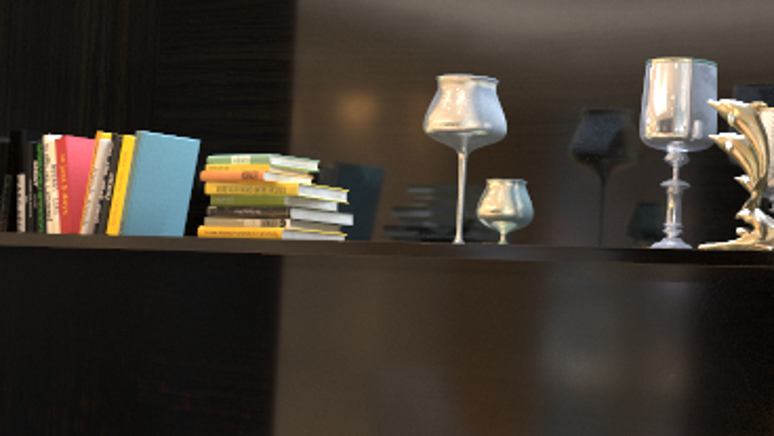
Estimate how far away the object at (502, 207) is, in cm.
406.9
